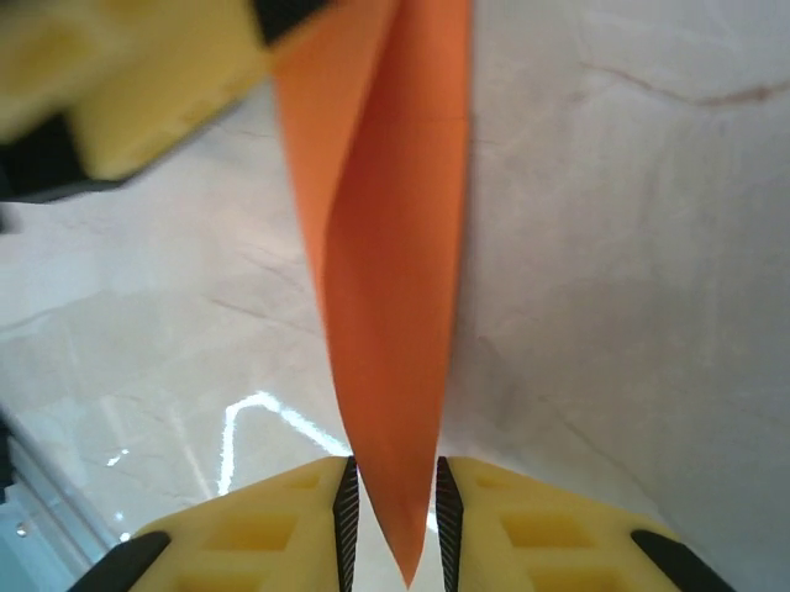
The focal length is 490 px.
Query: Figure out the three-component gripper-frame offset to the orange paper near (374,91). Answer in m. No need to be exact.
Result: Left 0.00 meters, up 0.07 meters, forward 0.04 meters
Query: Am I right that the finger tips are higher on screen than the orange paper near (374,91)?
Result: No
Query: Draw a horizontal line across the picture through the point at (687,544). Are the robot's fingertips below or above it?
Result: Above
